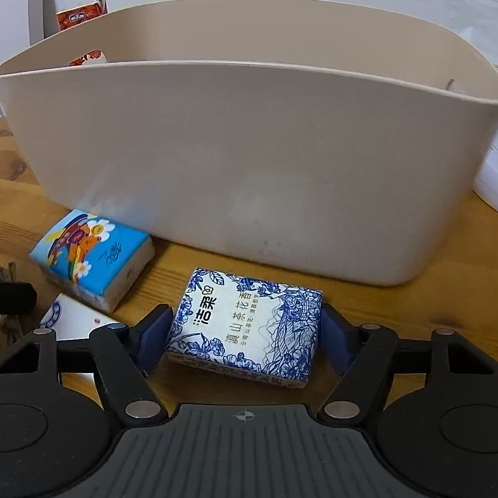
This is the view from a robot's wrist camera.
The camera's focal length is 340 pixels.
Q1. If someone subtracted the length of the bin located at (248, 168) from the length of the blue-and-white tissue pack and got a positive number, did they make an error?
A1. yes

Q2. If the left arm grips the bin located at (248, 168) across its width and the right arm grips the blue-and-white tissue pack the same way, which arm's gripper is open wider, left arm or right arm?
A2. left arm

